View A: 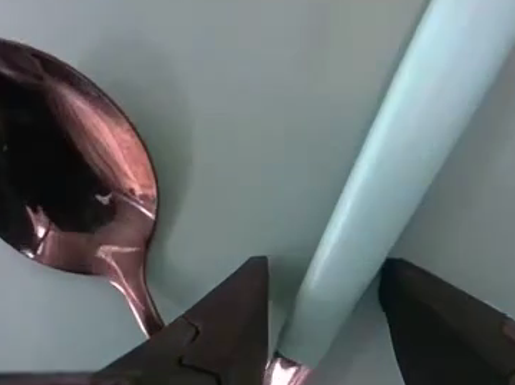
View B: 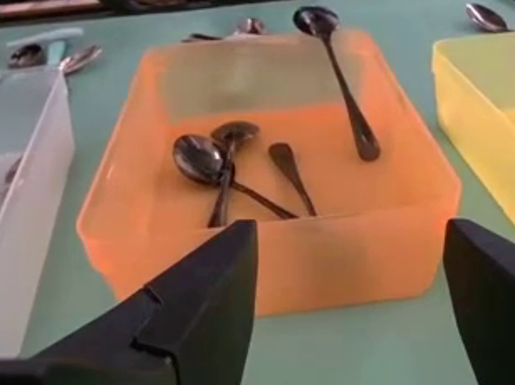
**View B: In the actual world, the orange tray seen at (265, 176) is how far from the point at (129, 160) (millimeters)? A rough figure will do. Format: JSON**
{"estimate_mm": 103}

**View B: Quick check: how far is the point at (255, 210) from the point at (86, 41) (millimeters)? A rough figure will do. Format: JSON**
{"estimate_mm": 483}

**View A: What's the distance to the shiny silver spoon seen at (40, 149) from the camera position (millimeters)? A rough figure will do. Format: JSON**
{"estimate_mm": 100}

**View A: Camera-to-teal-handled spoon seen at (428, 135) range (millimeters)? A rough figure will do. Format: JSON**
{"estimate_mm": 86}

